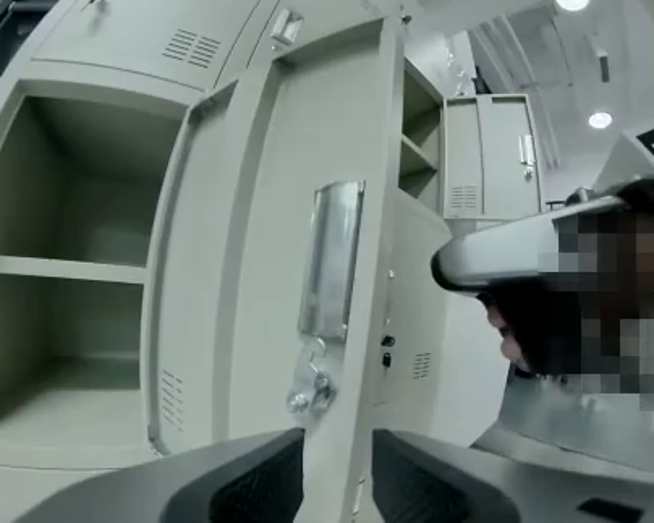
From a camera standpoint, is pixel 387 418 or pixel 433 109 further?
pixel 433 109

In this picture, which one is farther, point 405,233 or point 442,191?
point 442,191

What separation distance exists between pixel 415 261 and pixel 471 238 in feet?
1.432

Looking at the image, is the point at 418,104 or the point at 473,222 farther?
the point at 418,104

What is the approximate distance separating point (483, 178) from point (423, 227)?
247mm

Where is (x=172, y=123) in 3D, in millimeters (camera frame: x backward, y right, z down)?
(-338, -238, -224)

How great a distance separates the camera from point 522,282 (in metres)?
0.094

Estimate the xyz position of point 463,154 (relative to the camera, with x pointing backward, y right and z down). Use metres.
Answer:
(-0.634, 0.379, -0.317)

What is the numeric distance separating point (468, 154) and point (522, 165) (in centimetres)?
14.8

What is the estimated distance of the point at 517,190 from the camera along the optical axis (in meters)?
0.533

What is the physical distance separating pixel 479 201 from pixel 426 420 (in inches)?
24.21

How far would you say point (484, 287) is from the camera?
0.107 metres

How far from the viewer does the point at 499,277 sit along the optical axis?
9.8cm

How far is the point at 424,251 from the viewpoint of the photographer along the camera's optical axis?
549mm

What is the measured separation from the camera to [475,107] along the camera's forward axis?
63.7cm

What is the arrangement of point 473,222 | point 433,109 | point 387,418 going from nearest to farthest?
1. point 387,418
2. point 473,222
3. point 433,109

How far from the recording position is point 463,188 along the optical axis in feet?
2.020

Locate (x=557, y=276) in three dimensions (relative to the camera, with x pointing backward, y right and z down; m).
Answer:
(-0.082, 0.099, 0.001)

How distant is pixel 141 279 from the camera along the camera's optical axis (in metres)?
0.280

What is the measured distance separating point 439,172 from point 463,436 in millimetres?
877

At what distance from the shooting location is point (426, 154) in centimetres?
74.7

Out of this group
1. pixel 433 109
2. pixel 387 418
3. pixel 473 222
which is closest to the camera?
pixel 387 418

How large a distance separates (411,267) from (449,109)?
0.563m
